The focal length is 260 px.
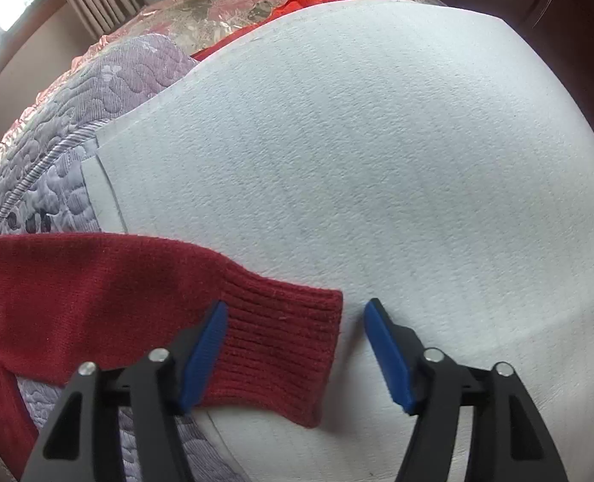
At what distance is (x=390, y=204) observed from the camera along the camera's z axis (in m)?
0.102

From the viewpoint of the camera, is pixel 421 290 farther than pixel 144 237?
No

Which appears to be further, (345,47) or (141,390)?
(345,47)

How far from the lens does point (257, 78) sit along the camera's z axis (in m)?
0.125

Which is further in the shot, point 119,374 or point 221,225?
point 221,225

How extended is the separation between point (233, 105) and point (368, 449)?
19.3 cm

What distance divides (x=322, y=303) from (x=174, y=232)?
0.084 metres

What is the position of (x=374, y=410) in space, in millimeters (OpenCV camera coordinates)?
(36, 78, 98)

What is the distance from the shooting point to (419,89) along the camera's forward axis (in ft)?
0.337

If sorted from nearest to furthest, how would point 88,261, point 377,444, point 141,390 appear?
point 141,390
point 377,444
point 88,261

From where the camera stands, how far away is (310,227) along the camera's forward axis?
4.37 inches

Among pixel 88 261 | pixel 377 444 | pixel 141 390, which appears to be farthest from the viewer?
pixel 88 261

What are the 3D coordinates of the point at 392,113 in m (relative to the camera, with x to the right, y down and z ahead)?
(0.044, -0.059, 0.105)

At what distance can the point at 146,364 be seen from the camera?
0.205ft

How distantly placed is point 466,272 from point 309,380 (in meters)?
0.082

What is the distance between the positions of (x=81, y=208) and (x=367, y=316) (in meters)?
0.193

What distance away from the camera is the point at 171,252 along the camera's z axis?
123 millimetres

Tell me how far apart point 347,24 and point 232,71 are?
76mm

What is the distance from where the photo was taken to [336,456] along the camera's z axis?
0.101m

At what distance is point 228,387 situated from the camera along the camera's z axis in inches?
4.47

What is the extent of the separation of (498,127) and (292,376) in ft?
0.511

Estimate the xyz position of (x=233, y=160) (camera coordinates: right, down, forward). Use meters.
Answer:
(-0.031, -0.040, 0.122)

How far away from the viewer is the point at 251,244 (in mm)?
119
